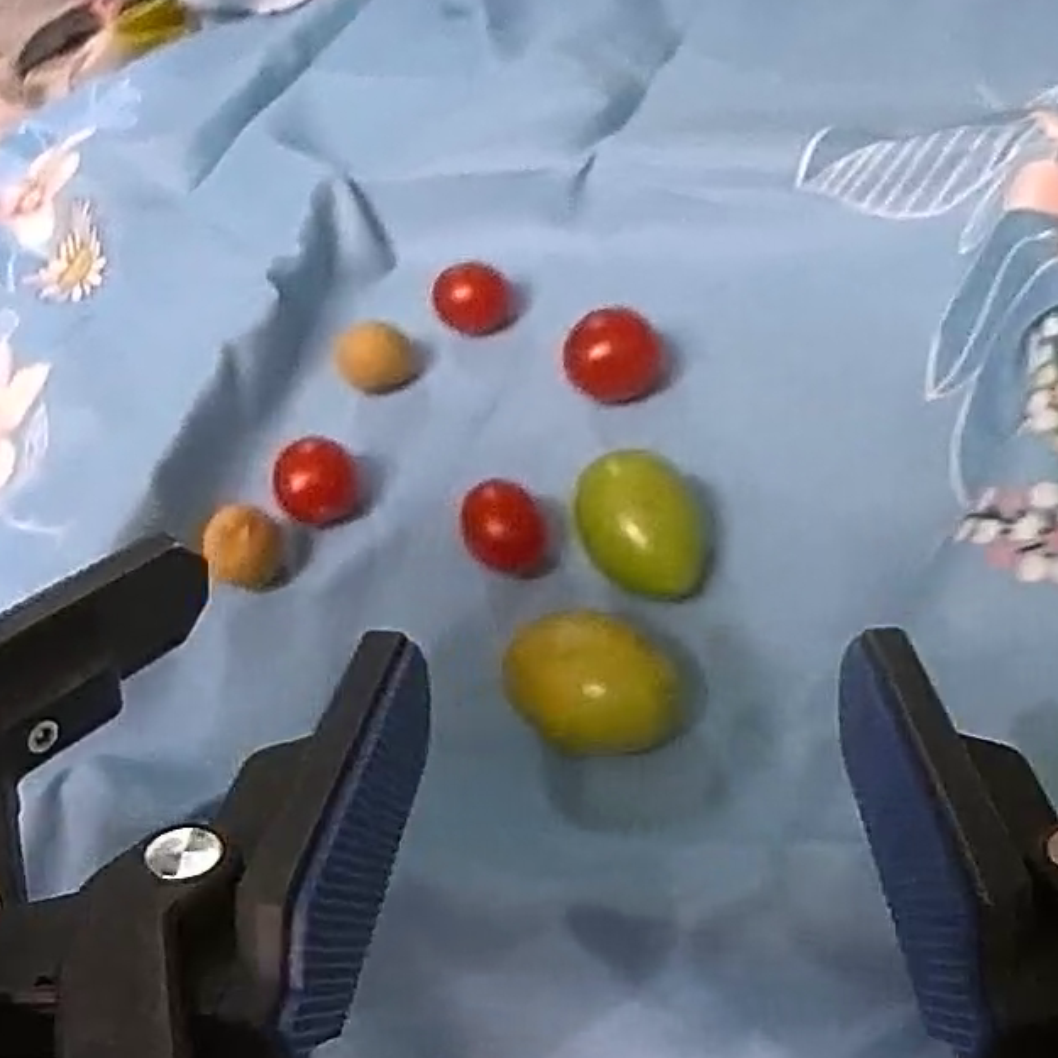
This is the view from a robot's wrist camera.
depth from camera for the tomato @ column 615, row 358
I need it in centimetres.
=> The tomato @ column 615, row 358 sits about 33.0 centimetres away.
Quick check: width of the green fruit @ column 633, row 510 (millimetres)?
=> About 32 millimetres.
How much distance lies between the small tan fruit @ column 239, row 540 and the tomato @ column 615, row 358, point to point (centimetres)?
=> Roughly 13.1 centimetres.
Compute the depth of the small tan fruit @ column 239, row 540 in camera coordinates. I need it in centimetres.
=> 30.1 centimetres.
